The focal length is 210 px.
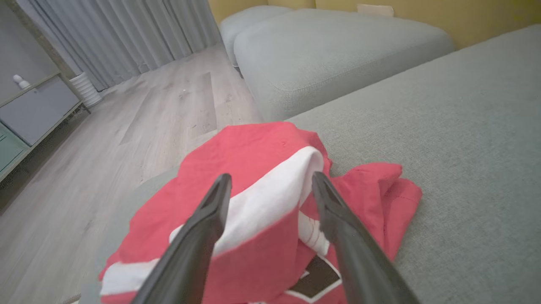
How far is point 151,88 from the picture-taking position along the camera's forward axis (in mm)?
2325

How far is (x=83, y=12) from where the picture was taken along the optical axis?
253.0 cm

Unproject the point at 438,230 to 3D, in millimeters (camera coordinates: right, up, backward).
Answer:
(142, -59, -169)

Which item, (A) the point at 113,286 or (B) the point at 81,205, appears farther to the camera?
(B) the point at 81,205

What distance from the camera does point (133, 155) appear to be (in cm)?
127.1

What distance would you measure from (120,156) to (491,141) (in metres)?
1.630

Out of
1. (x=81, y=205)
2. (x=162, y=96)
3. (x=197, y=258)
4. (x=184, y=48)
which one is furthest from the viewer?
(x=184, y=48)

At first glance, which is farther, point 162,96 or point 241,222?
point 162,96

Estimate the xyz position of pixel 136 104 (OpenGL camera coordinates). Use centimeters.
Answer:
(-134.3, 56.3, -202.9)

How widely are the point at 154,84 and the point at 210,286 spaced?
281.7cm

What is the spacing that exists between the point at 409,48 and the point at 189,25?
131.51 inches

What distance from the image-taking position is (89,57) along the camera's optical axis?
9.277 feet

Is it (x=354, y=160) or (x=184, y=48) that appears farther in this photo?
(x=184, y=48)

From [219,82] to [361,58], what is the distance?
1.453m

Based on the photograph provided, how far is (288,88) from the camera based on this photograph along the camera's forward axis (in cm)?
56.5

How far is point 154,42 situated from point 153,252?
3704mm

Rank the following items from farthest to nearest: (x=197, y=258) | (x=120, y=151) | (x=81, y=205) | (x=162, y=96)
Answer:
(x=162, y=96) > (x=120, y=151) > (x=81, y=205) > (x=197, y=258)

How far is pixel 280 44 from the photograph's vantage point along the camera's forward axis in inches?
30.55

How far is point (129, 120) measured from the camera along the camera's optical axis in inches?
69.02

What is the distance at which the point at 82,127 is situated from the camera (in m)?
2.015

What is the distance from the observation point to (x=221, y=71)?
6.652 feet

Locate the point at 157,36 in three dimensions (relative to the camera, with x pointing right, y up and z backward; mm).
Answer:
(-1639, 1806, -2903)

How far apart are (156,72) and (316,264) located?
3473mm
